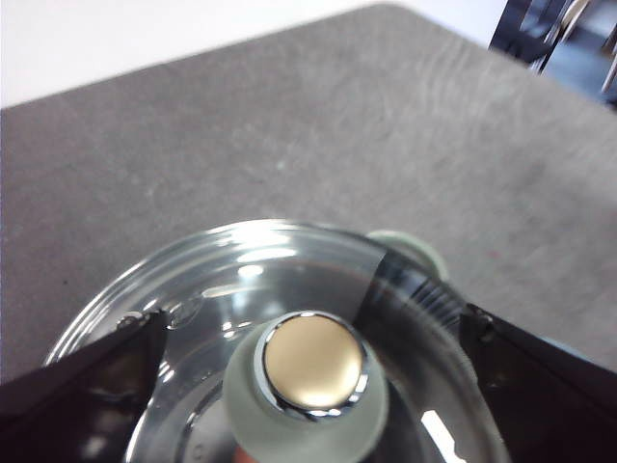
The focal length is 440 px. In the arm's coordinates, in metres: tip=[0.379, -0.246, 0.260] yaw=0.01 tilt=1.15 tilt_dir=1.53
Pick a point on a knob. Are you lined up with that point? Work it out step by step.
Knob: at (310, 362)
Where the gripper would land if lowered vertically: (302, 391)
Gap right in the image ~ 0.003 m
Gap up in the image ~ 0.011 m
Image right, in the arm's axes = (cos(yaw), sin(yaw)) = (cos(0.01), sin(0.01)) = (1.000, 0.010)
Image up, in the arm's axes = (-sin(yaw), cos(yaw)) = (-0.010, 1.000)
Move = gap right * image right + gap up * image up = 0.003 * (1.000, 0.010) + 0.011 * (-0.010, 1.000) = (0.003, 0.011) m
Goal = tip + move = (0.379, -0.246) + (0.003, 0.011) = (0.382, -0.235) m
Length of the move = sqrt(0.003**2 + 0.011**2) = 0.011 m
Lined up (within 0.02 m)? 0.011 < 0.02, so yes
